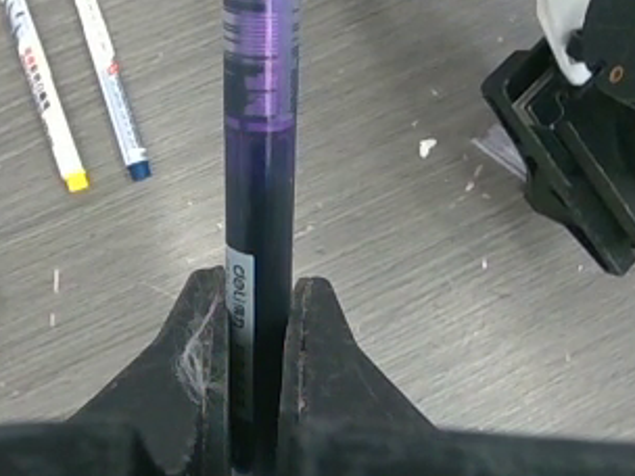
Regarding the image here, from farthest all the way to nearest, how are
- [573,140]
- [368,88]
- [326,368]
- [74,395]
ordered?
[368,88]
[74,395]
[573,140]
[326,368]

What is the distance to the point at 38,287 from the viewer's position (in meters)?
0.360

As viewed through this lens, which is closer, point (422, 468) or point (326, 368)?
point (422, 468)

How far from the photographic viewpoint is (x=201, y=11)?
14.97 inches

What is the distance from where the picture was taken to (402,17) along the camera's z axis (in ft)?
1.310

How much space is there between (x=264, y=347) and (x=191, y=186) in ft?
0.872

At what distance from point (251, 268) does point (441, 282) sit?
294mm

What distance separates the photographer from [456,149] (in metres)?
0.402

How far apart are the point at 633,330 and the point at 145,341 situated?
0.238 m

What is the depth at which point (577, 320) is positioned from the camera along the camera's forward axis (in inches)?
16.14

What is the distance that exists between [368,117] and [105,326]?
15.7 centimetres

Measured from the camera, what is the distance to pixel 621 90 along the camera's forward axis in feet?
0.647

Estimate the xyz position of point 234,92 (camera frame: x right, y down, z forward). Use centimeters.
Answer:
(-1.0, -1.8, 10.2)

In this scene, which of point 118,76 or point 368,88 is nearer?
point 118,76

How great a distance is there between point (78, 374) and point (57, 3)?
170 mm

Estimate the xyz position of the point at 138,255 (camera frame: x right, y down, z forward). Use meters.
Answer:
(-0.082, 0.008, 0.370)

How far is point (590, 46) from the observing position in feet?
0.691

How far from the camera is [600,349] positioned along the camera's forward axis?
1.351 feet

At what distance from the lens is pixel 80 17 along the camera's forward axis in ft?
1.208

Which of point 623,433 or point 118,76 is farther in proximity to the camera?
point 623,433

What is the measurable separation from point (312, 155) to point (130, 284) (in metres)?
0.104

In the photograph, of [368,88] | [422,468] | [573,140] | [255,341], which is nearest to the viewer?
[422,468]

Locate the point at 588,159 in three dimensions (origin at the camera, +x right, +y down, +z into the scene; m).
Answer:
(0.094, -0.028, 0.292)
